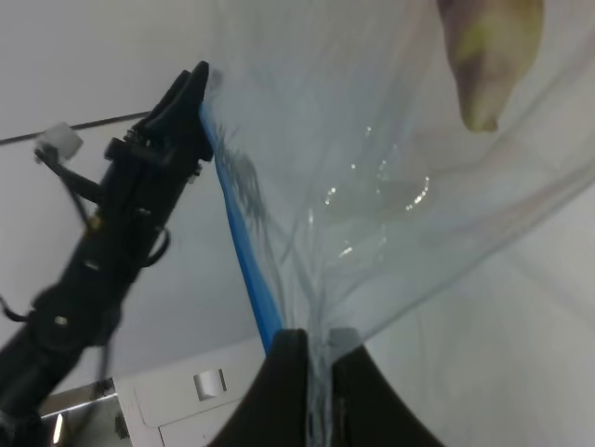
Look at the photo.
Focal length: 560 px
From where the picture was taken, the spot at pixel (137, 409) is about 1.478 metres away.
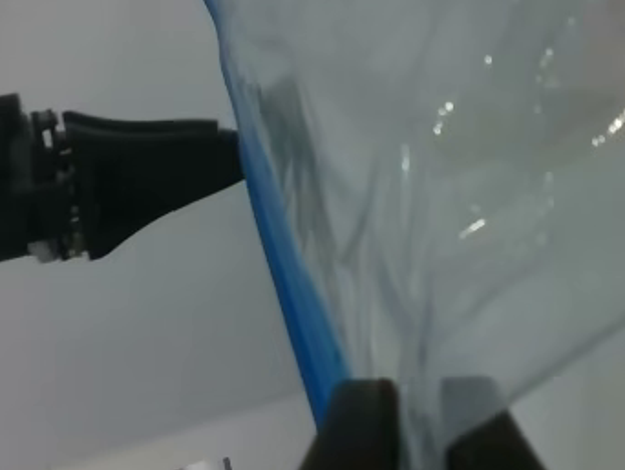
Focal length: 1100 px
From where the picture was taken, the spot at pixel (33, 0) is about 0.785 metres away.
